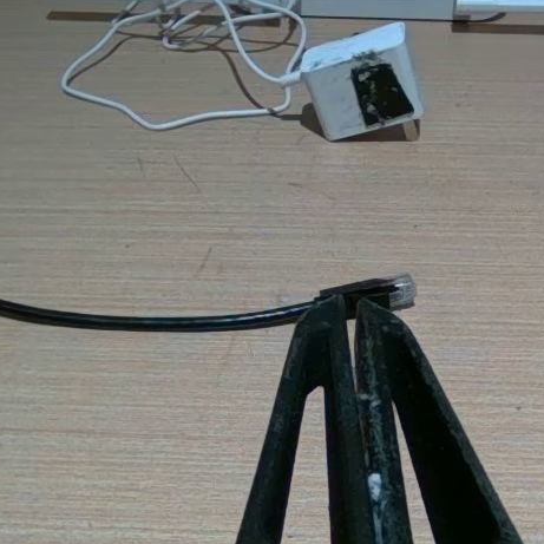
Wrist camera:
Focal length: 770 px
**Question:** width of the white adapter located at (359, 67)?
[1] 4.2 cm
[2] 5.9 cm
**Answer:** [2]

